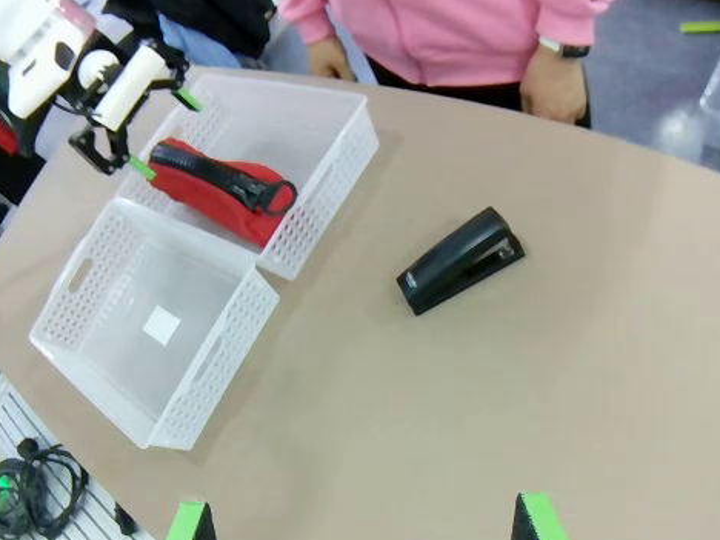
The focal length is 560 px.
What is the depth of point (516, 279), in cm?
50.0
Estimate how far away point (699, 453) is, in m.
0.388
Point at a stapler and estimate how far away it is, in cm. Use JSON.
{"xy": [462, 259], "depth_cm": 47.9}
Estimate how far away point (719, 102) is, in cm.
132.9
